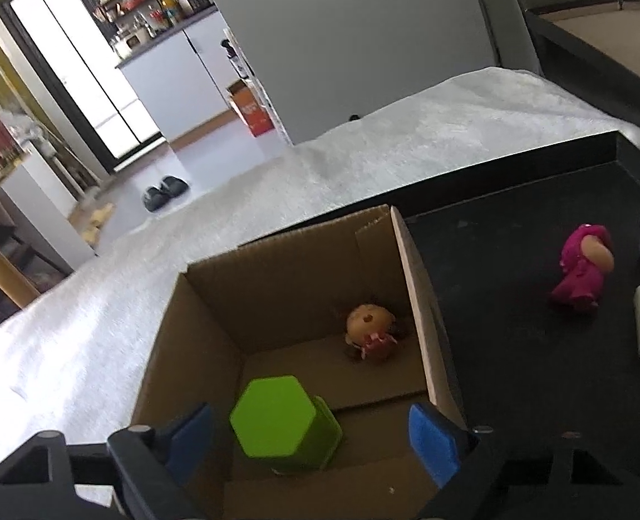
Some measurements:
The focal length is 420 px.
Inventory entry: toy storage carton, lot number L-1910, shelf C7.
Query: What depth does the camera see the cardboard box at (201, 339) at? Roughly is fine.
Result: 10 inches.
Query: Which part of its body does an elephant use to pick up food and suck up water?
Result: Its trunk
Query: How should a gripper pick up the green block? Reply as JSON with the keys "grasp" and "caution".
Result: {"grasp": "close the jaws on two opposite sides of the block", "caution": "avoid hitting the walls of the carton"}
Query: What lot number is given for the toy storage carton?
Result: The lot number for the toy storage carton is L-1910.
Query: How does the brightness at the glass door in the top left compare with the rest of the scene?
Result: The glass door is very bright and washed out, while the rest of the scene is dimmer.
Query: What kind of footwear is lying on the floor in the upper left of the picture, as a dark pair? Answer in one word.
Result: Slippers
